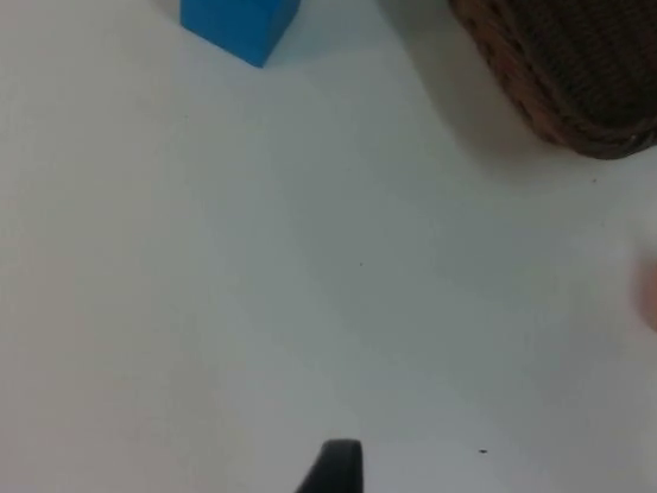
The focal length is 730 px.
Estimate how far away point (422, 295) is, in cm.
38.8
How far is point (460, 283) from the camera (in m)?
0.396
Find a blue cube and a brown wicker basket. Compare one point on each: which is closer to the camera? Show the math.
Blue cube: pixel (245, 23), depth ≈ 37.3 cm
Brown wicker basket: pixel (612, 73), depth ≈ 45.4 cm
Depths: 37.3 < 45.4
Closer to the camera: blue cube
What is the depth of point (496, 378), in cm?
38.5
